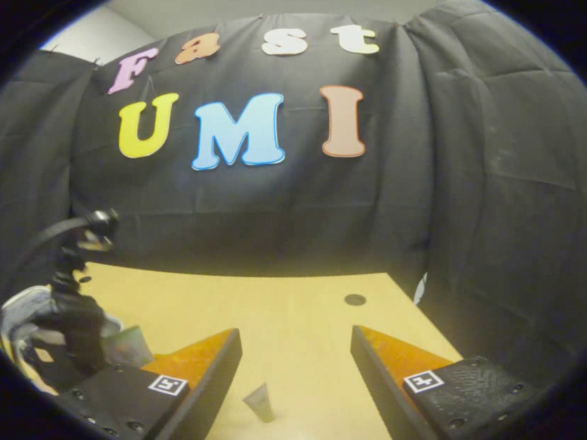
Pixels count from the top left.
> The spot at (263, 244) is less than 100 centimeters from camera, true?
yes
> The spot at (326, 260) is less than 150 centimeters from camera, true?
yes
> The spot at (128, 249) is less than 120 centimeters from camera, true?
yes
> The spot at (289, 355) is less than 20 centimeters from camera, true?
no
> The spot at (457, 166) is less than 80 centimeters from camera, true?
yes
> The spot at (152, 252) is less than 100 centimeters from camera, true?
yes
